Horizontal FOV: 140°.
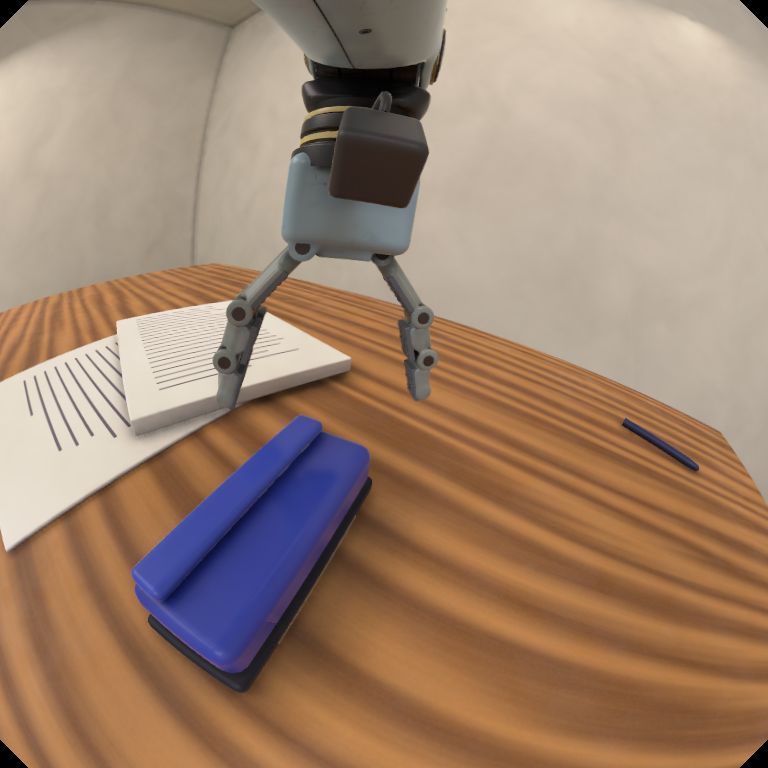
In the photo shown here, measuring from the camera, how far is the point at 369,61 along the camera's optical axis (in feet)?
0.26

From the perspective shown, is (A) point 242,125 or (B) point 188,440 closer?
(B) point 188,440

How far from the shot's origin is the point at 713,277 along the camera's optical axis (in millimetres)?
561

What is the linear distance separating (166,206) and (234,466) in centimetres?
233.3

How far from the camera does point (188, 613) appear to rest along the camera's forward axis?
73mm

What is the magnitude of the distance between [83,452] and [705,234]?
1.39m

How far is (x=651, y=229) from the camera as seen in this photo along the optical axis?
25.33 inches

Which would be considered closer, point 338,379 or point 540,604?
point 540,604

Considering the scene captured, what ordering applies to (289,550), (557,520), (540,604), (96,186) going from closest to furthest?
(289,550), (540,604), (557,520), (96,186)

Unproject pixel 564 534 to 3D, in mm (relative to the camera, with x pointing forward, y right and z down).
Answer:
(178, 126, 105)

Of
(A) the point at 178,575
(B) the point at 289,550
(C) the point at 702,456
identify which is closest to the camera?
(A) the point at 178,575

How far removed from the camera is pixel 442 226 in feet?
3.34

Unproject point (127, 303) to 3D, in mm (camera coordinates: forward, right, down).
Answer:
(492, -537, -169)

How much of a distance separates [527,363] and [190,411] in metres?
0.48

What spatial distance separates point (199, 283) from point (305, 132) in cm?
72.4

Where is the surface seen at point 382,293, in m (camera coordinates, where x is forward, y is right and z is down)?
(1.240, -0.006, -0.366)

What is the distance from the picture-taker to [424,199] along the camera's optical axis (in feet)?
3.32

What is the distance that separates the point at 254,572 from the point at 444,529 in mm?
121

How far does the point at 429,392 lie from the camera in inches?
8.60

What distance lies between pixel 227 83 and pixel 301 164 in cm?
248.4

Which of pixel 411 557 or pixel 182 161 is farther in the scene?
pixel 182 161

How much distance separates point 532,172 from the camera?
786mm

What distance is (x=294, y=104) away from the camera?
1.11 metres
